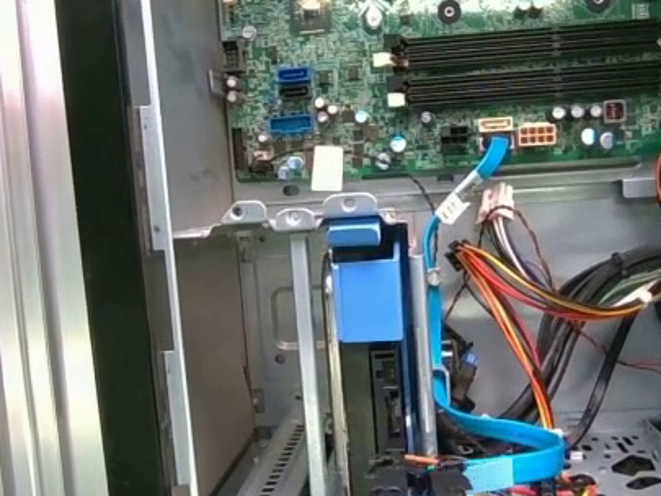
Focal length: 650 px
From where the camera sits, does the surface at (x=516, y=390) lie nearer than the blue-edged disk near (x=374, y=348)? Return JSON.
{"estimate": false}
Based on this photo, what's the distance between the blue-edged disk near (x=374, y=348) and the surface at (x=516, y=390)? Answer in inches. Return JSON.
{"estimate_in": 7.0}
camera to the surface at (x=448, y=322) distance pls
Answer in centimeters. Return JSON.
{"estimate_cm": 36.5}
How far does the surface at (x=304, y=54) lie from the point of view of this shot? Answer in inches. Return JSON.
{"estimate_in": 13.8}
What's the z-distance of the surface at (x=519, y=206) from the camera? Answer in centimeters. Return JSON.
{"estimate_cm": 34.9}
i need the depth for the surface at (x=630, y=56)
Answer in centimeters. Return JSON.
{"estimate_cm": 32.5}
